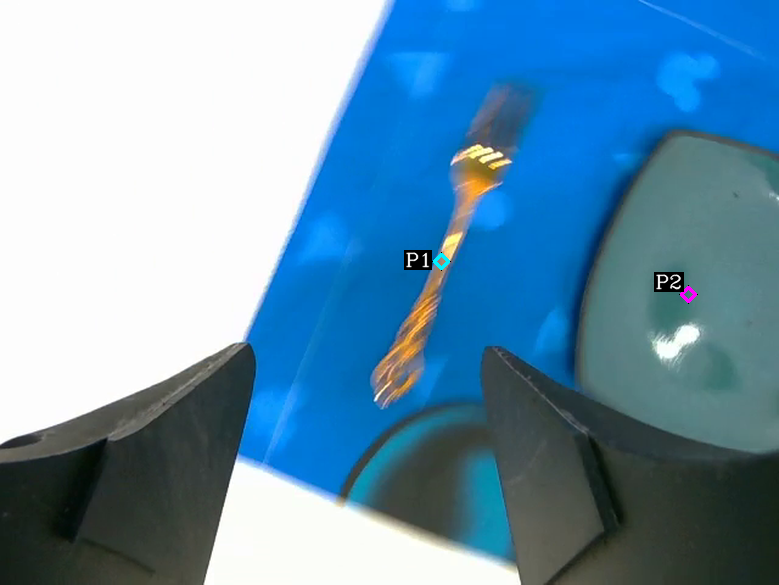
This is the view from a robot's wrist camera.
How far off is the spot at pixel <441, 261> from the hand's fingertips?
about 16 cm

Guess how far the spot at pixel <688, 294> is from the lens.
about 30 cm

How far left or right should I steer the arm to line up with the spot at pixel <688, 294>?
right: 20 cm

